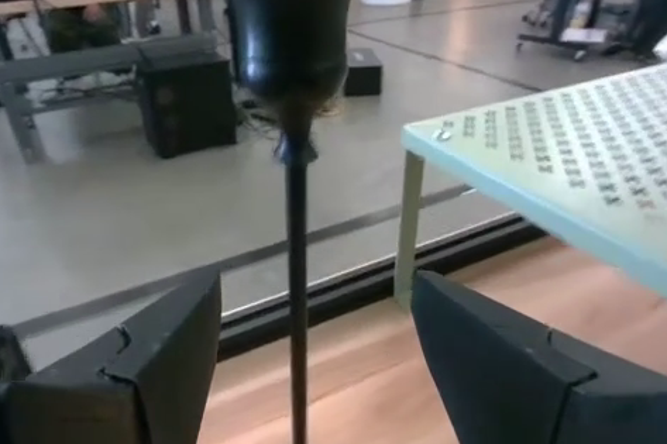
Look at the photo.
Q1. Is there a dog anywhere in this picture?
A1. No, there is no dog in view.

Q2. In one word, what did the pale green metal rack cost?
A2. Unknown

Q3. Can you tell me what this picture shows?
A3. A tall black object with a thin stem stands between two dark gripper fingers, with a pale green perforated metal rack on the right and a grey floor with equipment in the background.

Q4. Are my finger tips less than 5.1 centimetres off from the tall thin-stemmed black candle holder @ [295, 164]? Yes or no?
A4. yes

